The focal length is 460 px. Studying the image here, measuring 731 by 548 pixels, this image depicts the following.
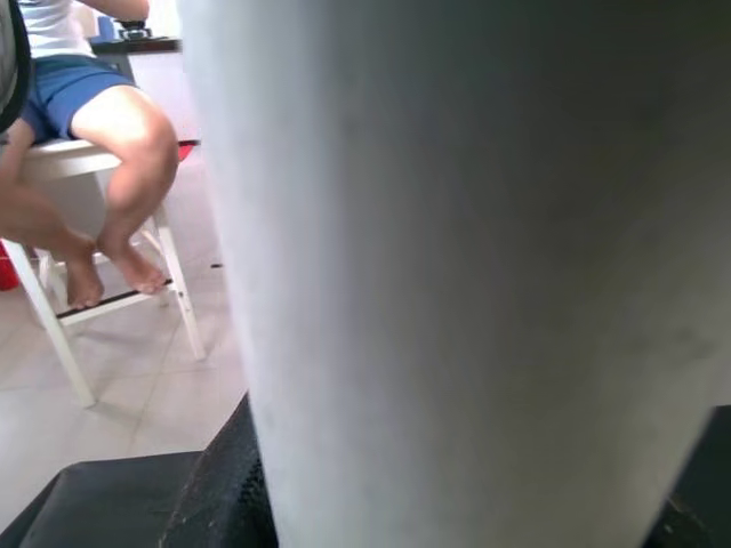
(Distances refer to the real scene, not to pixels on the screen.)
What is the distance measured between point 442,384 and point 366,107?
33 millimetres

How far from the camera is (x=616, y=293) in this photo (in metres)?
0.051

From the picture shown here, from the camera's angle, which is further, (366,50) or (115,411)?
(115,411)

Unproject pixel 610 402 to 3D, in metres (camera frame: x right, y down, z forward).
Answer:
(0.029, 0.016, 0.055)

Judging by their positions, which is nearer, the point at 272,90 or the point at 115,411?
the point at 272,90

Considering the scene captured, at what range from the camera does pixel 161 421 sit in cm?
95.8

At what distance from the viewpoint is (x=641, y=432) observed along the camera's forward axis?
58 mm

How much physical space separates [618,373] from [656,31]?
0.036 meters

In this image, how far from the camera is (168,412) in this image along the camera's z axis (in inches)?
38.47

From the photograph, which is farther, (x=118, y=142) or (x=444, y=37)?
(x=118, y=142)

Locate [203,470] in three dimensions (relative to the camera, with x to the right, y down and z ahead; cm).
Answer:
(-2.4, 3.0, 6.8)

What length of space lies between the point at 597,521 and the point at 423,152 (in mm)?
54

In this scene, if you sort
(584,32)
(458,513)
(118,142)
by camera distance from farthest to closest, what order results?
(118,142)
(458,513)
(584,32)

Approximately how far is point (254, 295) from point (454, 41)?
0.038 metres

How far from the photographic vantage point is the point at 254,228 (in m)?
0.056

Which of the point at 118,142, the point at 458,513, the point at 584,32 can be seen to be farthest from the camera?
the point at 118,142

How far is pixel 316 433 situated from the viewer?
0.063 metres

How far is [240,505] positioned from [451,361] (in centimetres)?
3.7

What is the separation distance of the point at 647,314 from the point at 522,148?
0.024 metres

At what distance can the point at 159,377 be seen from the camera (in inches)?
41.92

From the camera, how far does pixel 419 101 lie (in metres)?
0.047

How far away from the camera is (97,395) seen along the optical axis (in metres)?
1.027

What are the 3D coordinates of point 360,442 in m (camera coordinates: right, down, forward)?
(-0.001, 0.023, 0.061)
